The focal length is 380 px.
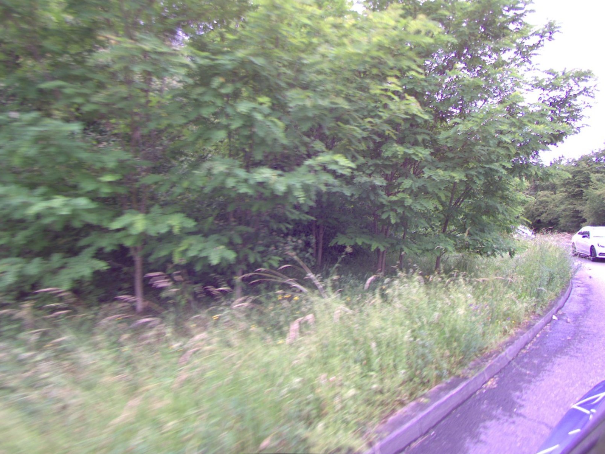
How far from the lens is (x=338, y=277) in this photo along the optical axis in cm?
650

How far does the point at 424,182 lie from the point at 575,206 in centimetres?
4139

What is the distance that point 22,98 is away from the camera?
10.3ft

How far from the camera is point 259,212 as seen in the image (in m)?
4.30

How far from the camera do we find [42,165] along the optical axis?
324cm

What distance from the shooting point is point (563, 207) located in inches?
1580

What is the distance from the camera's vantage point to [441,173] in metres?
5.34

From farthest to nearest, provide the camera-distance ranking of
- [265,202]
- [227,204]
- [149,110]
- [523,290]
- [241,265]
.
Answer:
1. [523,290]
2. [241,265]
3. [227,204]
4. [265,202]
5. [149,110]

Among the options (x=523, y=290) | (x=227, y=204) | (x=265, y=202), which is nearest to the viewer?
(x=265, y=202)

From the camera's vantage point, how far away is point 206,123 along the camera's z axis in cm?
327

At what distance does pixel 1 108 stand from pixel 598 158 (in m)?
48.3

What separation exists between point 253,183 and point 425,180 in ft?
10.4

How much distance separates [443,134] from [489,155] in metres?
1.02

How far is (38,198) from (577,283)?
11700 mm

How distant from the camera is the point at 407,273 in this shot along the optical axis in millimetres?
8440

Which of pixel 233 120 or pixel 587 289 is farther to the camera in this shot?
pixel 587 289

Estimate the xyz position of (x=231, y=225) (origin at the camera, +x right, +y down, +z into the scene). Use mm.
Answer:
(-970, -22, 5075)

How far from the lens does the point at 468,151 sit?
5.76 m

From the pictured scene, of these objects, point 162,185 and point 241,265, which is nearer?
point 162,185

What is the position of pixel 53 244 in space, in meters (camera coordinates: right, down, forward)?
(-2.61, 0.18, 3.80)

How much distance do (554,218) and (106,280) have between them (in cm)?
5280

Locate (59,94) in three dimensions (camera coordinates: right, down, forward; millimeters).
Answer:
(-1961, -1024, 2921)

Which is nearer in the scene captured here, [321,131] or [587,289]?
[321,131]
